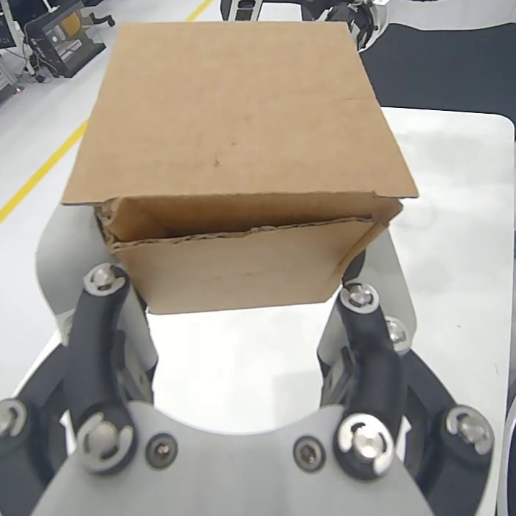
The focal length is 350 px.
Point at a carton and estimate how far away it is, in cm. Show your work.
Position in the image: (232, 114)
Endpoints: (73, 169), (407, 165)
Apparent size = √((407 − 73)² + (169 − 165)²) = 334 px
Actual size ≈ 8.3 cm
Distance = focal length × actual size / apparent size = 350 × 8.3 / 334 = 8.7 cm
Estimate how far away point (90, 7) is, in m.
3.872
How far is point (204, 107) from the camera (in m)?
0.095
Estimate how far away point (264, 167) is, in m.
0.083
